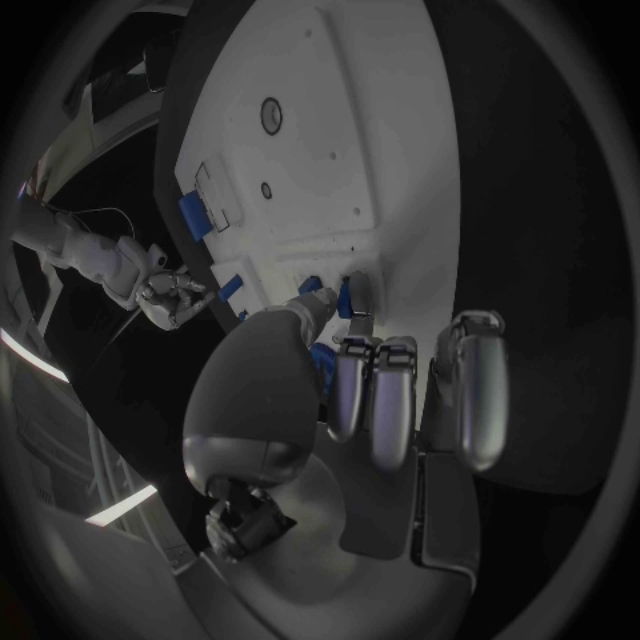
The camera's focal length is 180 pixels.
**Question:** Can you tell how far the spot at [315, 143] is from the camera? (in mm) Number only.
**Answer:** 89

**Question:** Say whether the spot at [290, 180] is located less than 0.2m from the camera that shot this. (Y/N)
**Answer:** Y

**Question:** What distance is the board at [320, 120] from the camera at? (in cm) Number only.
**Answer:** 7.9

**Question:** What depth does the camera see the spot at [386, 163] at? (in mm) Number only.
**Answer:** 83

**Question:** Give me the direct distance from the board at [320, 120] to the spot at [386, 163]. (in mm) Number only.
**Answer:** 42

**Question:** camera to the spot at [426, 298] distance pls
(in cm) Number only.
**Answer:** 11.4

